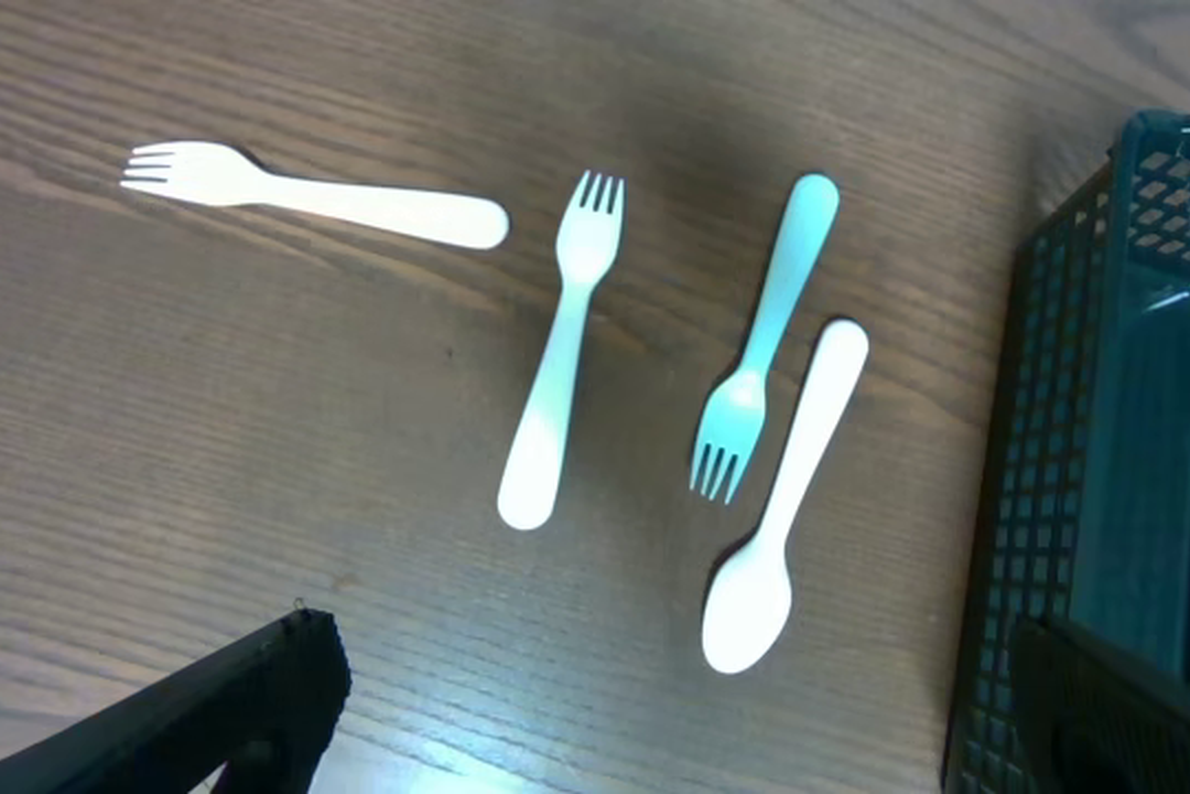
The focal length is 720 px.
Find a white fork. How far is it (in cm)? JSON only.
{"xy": [201, 173], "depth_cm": 29.8}
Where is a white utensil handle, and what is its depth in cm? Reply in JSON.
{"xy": [842, 351], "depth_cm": 32.0}
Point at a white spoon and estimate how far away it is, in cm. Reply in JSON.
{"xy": [748, 596], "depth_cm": 29.3}
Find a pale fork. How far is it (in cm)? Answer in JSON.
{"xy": [587, 241], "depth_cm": 31.2}
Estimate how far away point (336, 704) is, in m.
0.097
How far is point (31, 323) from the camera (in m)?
0.282
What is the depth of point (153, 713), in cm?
6.7
